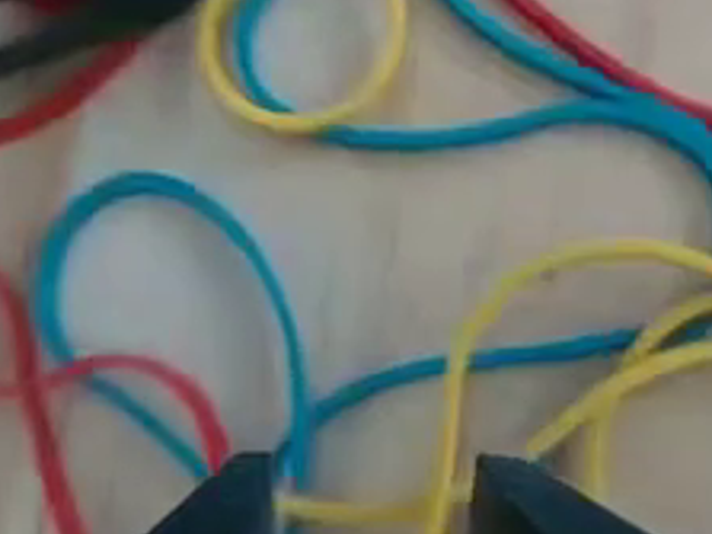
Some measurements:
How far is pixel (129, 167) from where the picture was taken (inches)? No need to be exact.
Roughly 6 in from the viewpoint.
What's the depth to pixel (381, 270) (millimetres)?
That's 138 mm.
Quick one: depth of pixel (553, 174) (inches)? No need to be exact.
It's 5 in away.
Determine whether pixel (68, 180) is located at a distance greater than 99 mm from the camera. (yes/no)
Yes
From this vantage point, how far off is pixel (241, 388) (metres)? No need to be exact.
It's about 0.14 m away.
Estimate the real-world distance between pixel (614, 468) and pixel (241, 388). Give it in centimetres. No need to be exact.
Just about 5 cm.
